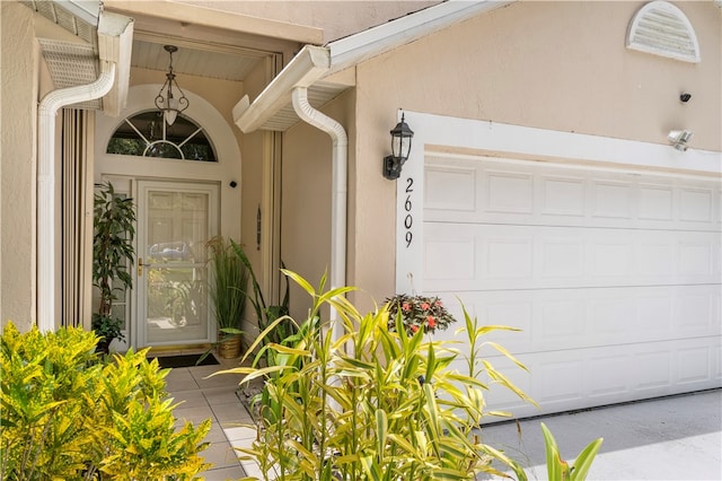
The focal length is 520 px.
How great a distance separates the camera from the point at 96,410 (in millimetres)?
1640

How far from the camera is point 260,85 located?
6555mm

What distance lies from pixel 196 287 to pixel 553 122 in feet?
17.5

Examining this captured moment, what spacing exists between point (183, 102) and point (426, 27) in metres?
4.45

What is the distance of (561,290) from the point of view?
16.5ft

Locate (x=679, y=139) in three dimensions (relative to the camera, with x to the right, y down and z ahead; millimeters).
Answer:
(3188, -1010, 5156)

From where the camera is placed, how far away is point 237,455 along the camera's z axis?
386 centimetres

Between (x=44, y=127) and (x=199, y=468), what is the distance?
3.03m

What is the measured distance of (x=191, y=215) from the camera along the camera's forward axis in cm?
744

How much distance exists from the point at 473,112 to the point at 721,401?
4155 mm

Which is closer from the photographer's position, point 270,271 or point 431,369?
point 431,369

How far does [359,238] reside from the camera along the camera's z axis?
157 inches

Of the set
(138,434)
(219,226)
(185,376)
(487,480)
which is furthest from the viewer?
(219,226)

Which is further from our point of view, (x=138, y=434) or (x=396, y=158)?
(x=396, y=158)

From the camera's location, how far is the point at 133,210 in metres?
6.97

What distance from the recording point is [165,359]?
22.4 ft

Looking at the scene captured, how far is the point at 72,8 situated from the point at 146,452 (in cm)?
293

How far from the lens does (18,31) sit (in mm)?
3412

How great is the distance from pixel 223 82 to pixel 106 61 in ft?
12.8

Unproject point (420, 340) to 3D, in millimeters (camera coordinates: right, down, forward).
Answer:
(221, 372, 1922)

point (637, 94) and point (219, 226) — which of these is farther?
point (219, 226)

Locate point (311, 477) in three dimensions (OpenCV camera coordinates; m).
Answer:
(-0.19, 0.90, 1.95)

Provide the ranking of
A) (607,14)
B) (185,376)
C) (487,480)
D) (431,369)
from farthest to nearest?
(185,376) > (607,14) > (487,480) > (431,369)
